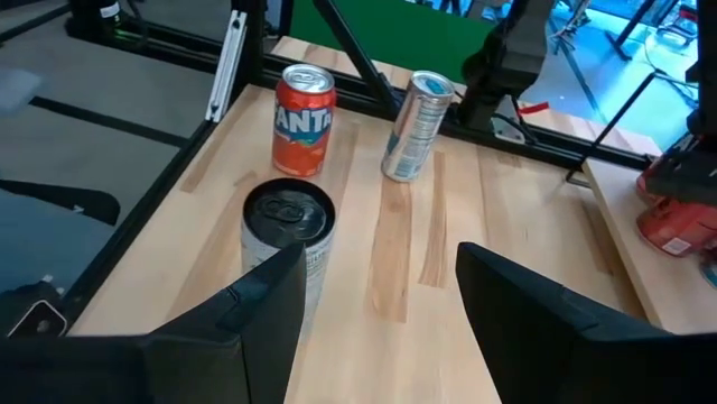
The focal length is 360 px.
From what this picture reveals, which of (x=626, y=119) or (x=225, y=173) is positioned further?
(x=626, y=119)

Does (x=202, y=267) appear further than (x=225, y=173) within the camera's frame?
No

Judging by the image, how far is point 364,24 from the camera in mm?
1415

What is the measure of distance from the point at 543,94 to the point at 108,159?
9.295ft

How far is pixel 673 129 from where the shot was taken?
9.098 ft

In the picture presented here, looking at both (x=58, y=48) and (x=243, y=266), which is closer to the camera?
(x=243, y=266)

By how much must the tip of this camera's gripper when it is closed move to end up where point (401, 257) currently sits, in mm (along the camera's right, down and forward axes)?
(40, 46, 292)

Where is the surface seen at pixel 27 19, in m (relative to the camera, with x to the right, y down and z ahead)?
(-1.777, -0.965, 1.951)

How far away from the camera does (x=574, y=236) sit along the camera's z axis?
48.2 centimetres

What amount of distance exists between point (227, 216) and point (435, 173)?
0.283 metres

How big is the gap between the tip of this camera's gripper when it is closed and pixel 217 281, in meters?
0.275

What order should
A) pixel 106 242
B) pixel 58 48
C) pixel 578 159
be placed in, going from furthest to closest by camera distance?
pixel 58 48 → pixel 578 159 → pixel 106 242

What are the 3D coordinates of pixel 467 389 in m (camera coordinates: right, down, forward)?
(0.099, 0.169, 0.319)

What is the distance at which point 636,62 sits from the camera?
3703 mm

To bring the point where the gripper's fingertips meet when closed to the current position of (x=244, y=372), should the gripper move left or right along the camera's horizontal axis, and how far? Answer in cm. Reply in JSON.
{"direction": "left", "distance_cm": 2.9}

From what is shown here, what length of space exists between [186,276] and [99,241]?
0.089 meters

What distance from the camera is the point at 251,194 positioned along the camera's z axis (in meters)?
0.218

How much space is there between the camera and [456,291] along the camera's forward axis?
0.386m

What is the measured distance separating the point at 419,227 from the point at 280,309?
37.1 cm

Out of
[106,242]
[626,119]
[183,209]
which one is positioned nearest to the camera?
[106,242]

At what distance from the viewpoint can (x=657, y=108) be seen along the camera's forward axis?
2997mm

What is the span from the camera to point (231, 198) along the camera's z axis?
1.338 feet

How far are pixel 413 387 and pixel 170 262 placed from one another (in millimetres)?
249

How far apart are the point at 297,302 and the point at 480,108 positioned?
52.9cm

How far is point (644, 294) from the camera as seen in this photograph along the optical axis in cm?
38.1

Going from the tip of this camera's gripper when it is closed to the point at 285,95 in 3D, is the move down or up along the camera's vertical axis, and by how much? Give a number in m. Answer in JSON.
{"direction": "up", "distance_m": 0.123}

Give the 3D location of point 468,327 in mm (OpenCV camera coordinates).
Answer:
(113, 128, 361)
